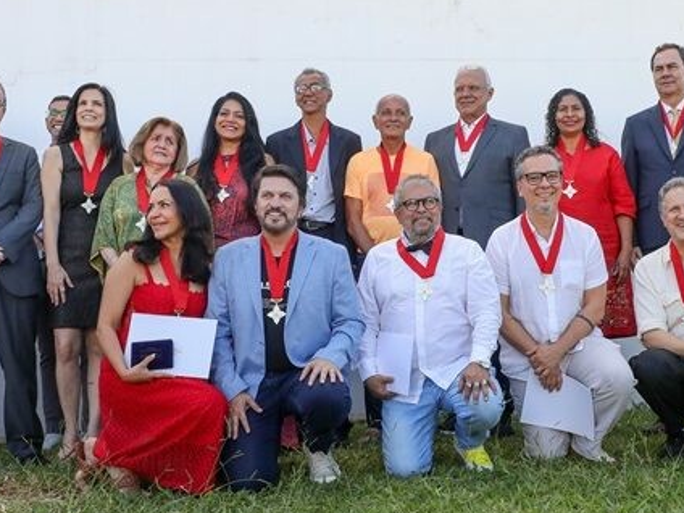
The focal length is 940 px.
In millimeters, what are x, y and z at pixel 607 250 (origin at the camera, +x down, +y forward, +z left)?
(-31, 5210, -1497)

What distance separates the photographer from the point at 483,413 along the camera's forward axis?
4.19 m

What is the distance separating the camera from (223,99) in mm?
5184

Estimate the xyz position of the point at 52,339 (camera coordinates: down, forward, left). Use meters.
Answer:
(0.46, 5.40, 1.60)

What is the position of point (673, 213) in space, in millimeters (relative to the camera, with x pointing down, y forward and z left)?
(-198, 4271, -1542)

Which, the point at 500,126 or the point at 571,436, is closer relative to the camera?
the point at 571,436

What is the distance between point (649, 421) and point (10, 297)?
3.60m

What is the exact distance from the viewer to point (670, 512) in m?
3.36

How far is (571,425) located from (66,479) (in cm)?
231

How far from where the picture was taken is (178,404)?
4.00 meters

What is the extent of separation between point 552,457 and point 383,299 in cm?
108

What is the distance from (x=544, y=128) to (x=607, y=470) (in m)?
2.99

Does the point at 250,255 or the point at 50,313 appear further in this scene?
the point at 50,313

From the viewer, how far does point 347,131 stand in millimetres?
5581

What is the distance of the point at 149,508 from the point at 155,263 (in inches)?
43.1

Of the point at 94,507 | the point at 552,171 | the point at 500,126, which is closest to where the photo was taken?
the point at 94,507

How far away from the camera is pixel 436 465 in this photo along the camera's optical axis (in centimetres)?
444

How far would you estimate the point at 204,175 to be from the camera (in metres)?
5.16

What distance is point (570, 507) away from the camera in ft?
11.4

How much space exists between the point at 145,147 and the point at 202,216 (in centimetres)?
82

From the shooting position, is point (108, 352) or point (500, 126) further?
point (500, 126)

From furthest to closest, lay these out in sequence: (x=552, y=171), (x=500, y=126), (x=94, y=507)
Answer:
(x=500, y=126) → (x=552, y=171) → (x=94, y=507)

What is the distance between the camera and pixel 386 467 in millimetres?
4269
